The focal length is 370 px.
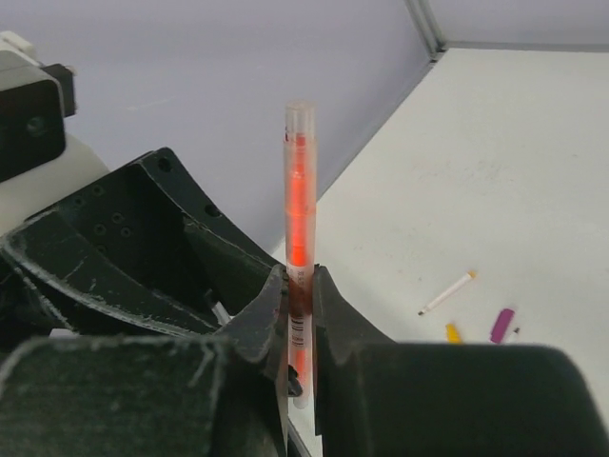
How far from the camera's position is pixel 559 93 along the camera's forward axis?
1.773 feet

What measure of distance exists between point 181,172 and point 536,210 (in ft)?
1.50

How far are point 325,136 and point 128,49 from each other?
1.286 feet

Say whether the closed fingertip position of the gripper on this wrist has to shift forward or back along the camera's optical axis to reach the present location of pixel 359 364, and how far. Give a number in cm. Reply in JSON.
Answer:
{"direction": "back", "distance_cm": 11.6}

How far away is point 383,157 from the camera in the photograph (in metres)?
0.69

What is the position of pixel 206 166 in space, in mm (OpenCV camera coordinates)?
(-182, -119, 678)

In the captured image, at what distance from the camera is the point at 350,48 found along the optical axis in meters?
0.72

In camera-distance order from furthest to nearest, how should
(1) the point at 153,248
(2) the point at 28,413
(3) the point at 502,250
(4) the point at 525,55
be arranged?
1. (4) the point at 525,55
2. (3) the point at 502,250
3. (1) the point at 153,248
4. (2) the point at 28,413

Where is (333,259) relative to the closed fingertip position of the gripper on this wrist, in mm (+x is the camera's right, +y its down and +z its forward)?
(48, 31, 486)

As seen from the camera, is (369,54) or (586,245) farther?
(369,54)

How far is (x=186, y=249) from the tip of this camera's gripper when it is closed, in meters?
0.07

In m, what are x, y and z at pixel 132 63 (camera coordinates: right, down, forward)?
(-0.261, -0.252, 0.552)

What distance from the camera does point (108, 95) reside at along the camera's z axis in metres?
0.55

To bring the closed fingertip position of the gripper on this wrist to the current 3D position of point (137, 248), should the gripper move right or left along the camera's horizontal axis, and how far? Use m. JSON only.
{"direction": "left", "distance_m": 0.080}

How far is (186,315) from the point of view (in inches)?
5.66

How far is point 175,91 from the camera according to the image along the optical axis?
0.60m

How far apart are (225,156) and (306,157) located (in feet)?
2.02

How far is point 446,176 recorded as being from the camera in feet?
1.92

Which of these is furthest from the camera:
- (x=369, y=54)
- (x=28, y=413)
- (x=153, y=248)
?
(x=369, y=54)

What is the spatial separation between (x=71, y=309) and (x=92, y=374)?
0.14m

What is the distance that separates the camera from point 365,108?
2.629 feet

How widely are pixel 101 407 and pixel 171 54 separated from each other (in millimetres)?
645

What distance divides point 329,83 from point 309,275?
0.68 metres

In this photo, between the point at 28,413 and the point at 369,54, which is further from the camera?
the point at 369,54

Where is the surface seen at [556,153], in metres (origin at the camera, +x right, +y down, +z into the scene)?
(0.338, -0.104, 0.495)

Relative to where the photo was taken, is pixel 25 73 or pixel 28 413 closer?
pixel 28 413

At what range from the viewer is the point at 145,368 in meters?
0.03
